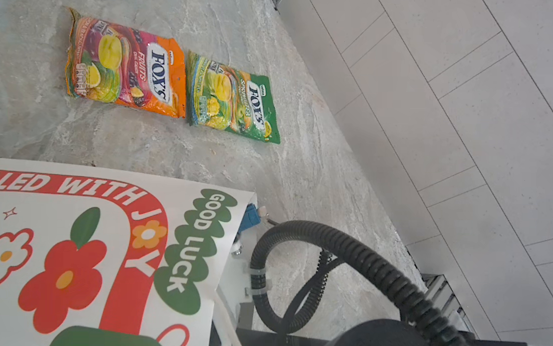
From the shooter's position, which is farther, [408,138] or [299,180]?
[408,138]

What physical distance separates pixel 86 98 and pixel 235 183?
0.240m

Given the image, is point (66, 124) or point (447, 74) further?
point (447, 74)

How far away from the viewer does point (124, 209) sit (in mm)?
183

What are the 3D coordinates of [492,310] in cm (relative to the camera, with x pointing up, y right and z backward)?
(-26.9, 44.5, -72.3)

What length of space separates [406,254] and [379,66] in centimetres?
37.5

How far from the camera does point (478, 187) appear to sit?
68.0 cm

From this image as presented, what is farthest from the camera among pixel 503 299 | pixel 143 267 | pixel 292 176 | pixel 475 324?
pixel 475 324

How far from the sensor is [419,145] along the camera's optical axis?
0.729 m

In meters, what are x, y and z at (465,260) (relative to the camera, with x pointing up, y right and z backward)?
(-0.174, 0.395, -0.733)

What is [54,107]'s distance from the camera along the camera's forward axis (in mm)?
405

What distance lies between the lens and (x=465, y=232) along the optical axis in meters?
0.718

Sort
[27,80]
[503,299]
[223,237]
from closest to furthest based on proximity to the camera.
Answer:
[223,237] → [27,80] → [503,299]

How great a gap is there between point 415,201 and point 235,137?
0.442 m

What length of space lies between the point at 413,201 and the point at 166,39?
59.7 centimetres

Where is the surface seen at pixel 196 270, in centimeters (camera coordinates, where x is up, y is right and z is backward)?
(-4.6, -4.1, -16.2)

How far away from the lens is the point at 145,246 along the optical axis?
0.168 m

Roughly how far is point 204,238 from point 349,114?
68.4 cm

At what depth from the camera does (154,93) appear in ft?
1.571

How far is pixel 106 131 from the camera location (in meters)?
0.435

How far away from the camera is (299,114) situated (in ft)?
2.264

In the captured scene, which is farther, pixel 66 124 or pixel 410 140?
pixel 410 140

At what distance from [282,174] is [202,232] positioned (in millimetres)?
421
